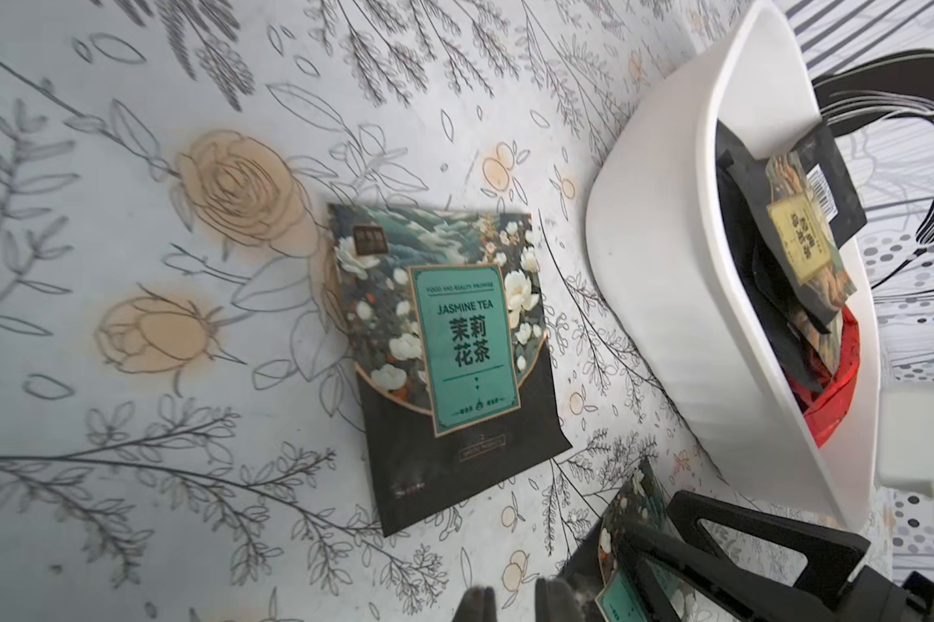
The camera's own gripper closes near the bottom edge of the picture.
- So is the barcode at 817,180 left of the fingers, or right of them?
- Right
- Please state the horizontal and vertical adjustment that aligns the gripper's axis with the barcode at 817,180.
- Right by 0.175 m; up by 0.057 m
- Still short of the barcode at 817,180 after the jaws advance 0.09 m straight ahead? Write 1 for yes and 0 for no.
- 1
